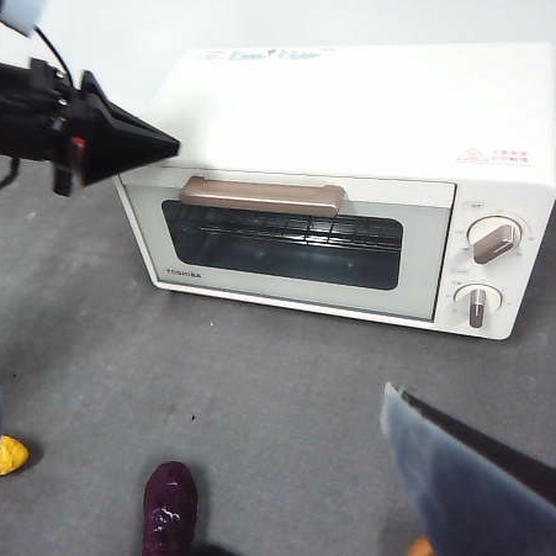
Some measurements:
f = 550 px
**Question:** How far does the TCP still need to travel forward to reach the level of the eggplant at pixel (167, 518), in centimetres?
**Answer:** around 23.2 cm

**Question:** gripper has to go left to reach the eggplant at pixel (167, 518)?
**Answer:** yes

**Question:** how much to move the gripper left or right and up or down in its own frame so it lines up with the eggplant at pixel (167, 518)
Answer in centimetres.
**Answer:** 2.6 cm left, then 25.3 cm down

